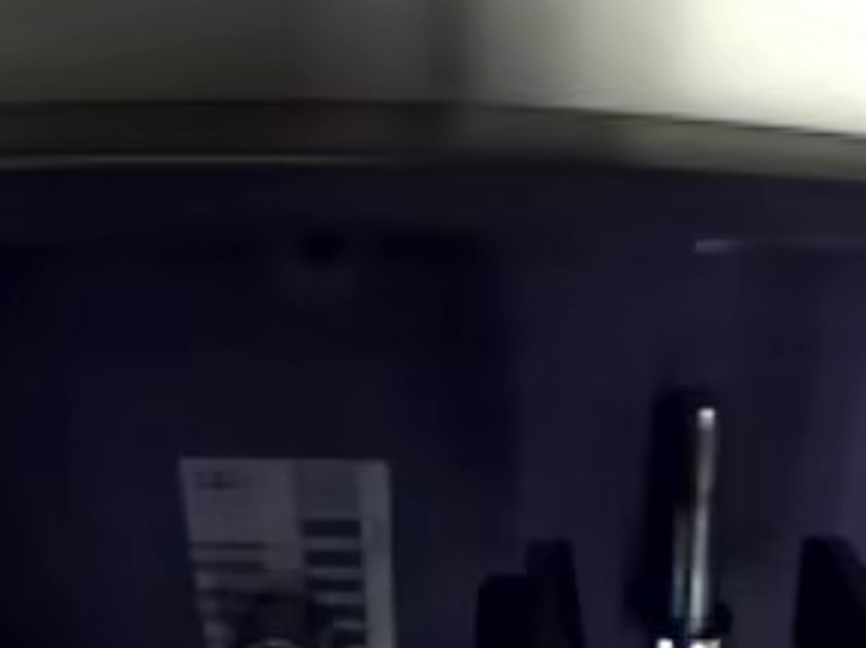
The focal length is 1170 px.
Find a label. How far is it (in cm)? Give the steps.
Position in the image: (289, 516)
Opposite edges: (195, 572), (389, 572)
Size in pixels = 389 - 195 = 194 px
True size ~ 3.5 cm
Depth = focal length * true size / size in pixels = 1170 * 3.5 / 194 = 21.1 cm
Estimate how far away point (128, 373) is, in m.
0.183
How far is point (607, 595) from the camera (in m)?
0.202
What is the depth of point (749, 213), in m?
0.154
